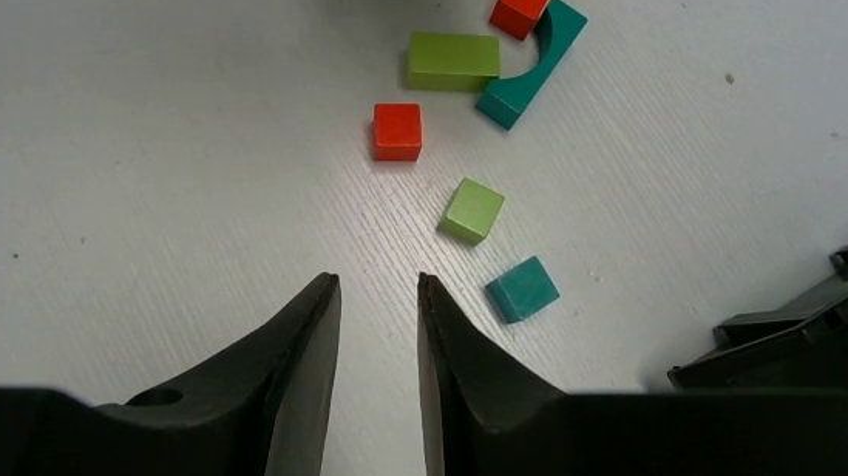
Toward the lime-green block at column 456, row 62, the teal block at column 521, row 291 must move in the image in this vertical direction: up.
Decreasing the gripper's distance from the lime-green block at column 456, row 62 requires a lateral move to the right.
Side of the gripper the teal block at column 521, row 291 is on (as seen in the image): right
